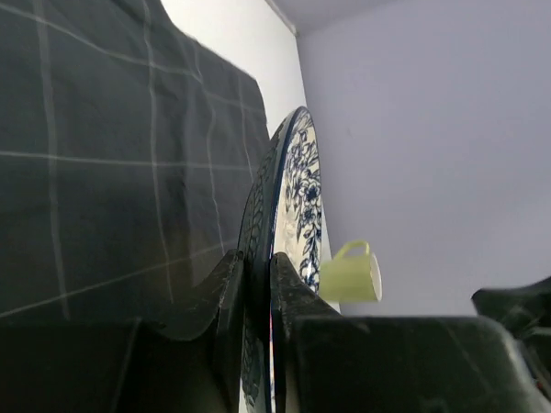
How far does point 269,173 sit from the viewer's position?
0.501 ft

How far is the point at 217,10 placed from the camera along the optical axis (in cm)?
48.6

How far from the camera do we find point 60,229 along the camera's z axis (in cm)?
22.3

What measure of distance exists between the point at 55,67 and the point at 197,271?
200 millimetres

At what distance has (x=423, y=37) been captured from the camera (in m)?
0.77

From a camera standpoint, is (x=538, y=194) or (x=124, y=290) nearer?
(x=124, y=290)

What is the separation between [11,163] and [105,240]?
7.7cm

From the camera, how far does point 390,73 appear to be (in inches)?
31.42

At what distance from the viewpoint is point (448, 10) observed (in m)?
0.75

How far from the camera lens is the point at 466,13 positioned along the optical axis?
0.74m

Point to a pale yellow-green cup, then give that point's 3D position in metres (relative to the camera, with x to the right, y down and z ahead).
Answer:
(349, 272), at (0.126, 0.112, 0.609)

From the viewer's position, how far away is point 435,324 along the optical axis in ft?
0.11

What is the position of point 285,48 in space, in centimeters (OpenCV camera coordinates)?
(1.9, -32.2, 73.8)

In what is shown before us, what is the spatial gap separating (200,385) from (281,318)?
0.080 feet

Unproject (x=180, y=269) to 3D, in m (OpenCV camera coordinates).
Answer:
(-0.085, 0.057, 0.320)

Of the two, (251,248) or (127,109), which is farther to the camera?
(127,109)

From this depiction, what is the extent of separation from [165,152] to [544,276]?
737mm
